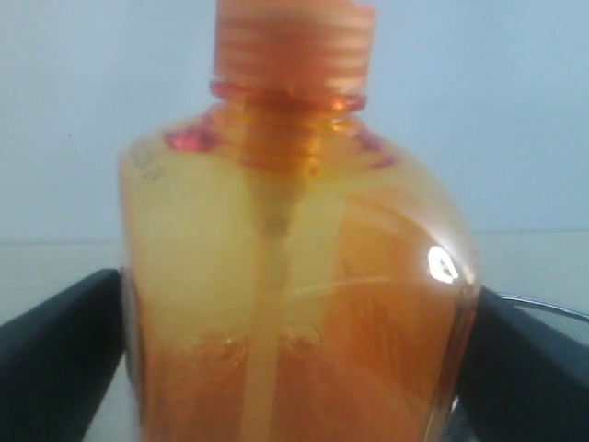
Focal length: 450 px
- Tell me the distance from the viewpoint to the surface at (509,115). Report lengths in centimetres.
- 52.1 centimetres
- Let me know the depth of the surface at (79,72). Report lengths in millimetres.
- 405 millimetres
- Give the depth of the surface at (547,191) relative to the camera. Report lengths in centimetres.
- 58.5 centimetres
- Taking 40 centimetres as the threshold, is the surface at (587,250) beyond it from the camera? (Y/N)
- Y
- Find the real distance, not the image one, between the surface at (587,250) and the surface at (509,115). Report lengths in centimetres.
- 20.3 centimetres
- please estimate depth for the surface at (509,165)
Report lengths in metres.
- 0.553 metres
